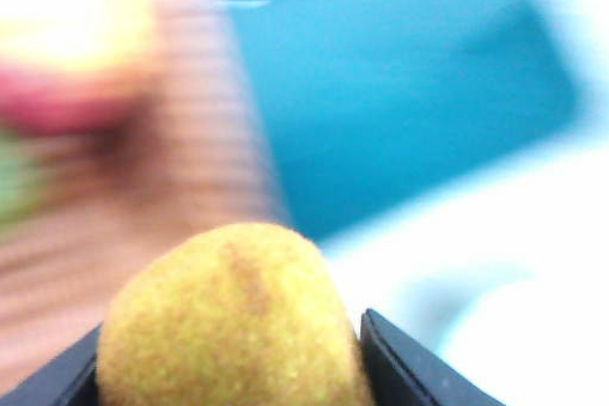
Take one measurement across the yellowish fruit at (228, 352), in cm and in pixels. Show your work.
True size: about 4.8 cm
Edges: (97, 352), (360, 352)
Size in pixels = 360 - 97 = 263 px
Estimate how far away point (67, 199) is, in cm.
26.1
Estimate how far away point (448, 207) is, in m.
0.309
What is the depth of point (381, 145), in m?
0.307
